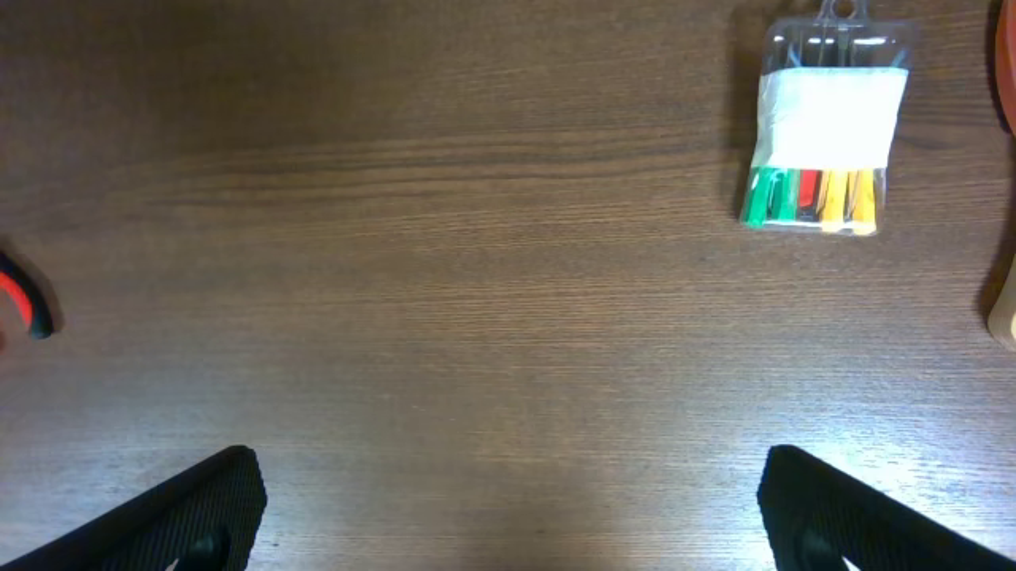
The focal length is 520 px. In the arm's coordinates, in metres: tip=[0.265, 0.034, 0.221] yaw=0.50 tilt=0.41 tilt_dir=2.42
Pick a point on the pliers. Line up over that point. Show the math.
Pliers: pixel (37, 306)
Where the gripper would land: (559, 322)
Offset right in the image ≈ -0.385 m
Offset up in the image ≈ 0.002 m
Image right, in the arm's axes = (cos(yaw), sin(yaw)) = (cos(0.50), sin(0.50)) = (0.878, 0.479)
Image up, in the arm's axes = (-sin(yaw), cos(yaw)) = (-0.479, 0.878)
Move = offset right × image right + offset up × image up = -0.385 × (0.878, 0.479) + 0.002 × (-0.479, 0.878) = (-0.339, -0.183) m
Goal = tip + move = (0.265, 0.034) + (-0.339, -0.183) = (-0.074, -0.149) m
Distance to move = √((-0.339)² + (-0.183)²) = 0.385 m
Lined up already (within 0.02 m)? 0.385 ≥ 0.02, so no
